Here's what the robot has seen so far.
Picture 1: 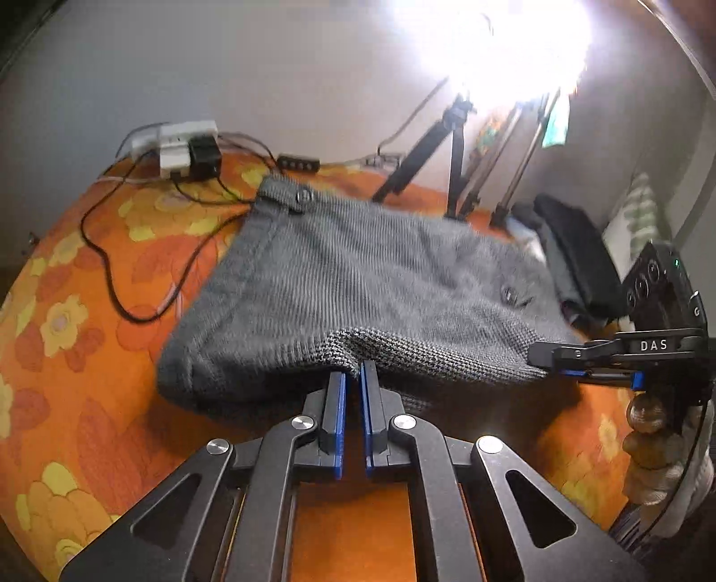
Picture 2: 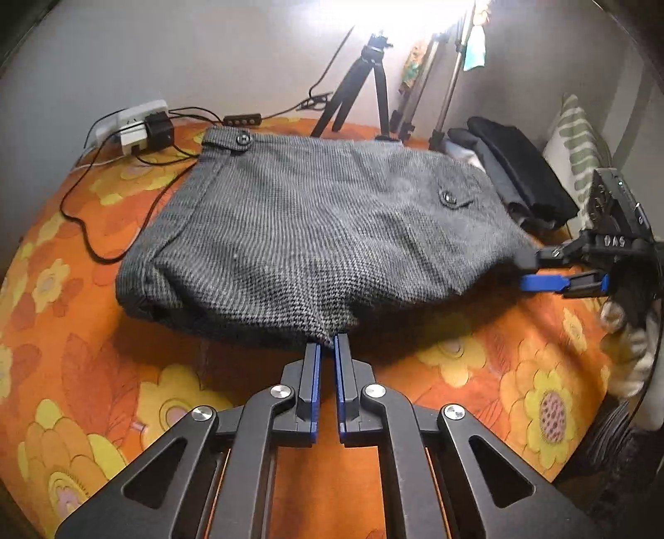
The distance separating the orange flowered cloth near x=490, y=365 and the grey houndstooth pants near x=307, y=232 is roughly 185 mm.
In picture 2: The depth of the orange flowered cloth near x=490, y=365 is 171 mm.
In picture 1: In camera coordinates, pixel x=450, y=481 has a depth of 53 mm.
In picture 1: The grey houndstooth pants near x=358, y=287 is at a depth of 226 mm.
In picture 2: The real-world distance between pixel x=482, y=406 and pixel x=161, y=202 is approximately 356 mm.
